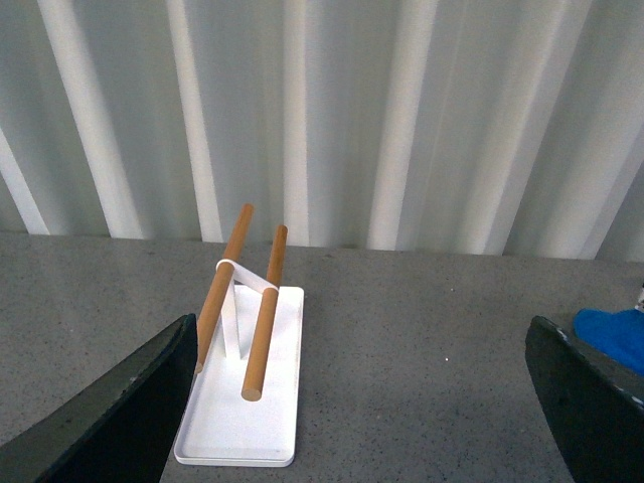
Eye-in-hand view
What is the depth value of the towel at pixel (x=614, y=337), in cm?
Maybe 45.6 cm.
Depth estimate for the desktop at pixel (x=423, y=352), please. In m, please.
0.488 m, roughly.
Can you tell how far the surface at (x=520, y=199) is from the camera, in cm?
64.5 cm from the camera.
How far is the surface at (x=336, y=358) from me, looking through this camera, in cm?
I'd say 47.5 cm.
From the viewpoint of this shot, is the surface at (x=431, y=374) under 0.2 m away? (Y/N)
N
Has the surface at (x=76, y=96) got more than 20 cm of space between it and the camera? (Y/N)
Y
